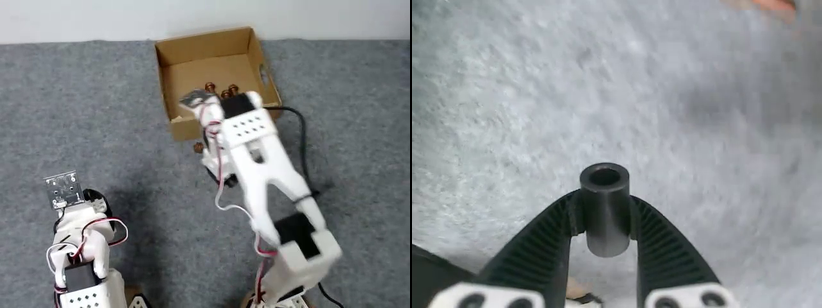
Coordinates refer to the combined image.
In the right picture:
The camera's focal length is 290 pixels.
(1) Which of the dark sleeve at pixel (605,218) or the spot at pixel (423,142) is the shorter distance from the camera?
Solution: the dark sleeve at pixel (605,218)
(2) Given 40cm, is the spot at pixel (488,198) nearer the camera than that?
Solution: yes
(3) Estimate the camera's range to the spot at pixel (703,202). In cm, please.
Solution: about 21.8cm
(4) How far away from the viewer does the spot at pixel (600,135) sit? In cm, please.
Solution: about 19.3cm
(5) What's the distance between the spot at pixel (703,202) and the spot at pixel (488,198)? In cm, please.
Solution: about 16.4cm
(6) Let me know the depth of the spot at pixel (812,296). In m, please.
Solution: about 0.269m
